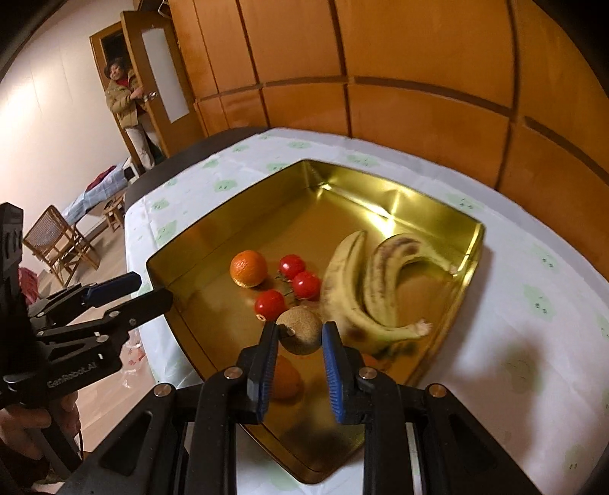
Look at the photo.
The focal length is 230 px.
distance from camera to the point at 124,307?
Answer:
Looks like 4.5 in.
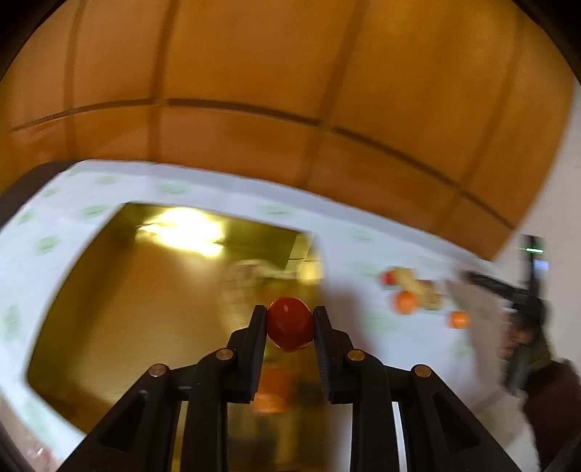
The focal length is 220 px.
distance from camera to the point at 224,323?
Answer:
Looks like 9.1 in.
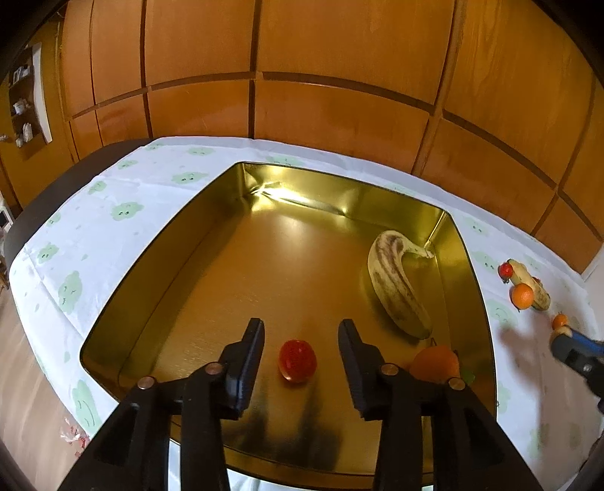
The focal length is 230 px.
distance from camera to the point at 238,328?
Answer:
Looks like 7.0 in.
